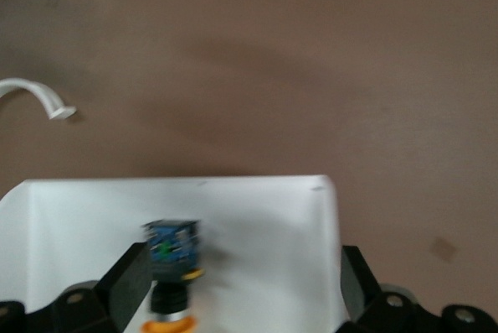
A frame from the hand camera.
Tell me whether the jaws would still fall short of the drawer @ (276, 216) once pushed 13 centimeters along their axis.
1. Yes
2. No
2. No
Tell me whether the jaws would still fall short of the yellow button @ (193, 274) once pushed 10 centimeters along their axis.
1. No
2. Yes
1. No
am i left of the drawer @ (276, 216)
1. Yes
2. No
1. Yes
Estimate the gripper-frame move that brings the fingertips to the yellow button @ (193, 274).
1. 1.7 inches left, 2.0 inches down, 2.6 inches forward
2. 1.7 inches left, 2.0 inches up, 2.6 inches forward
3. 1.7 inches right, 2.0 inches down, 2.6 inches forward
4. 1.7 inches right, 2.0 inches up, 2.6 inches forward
1. 1.7 inches left, 2.0 inches down, 2.6 inches forward
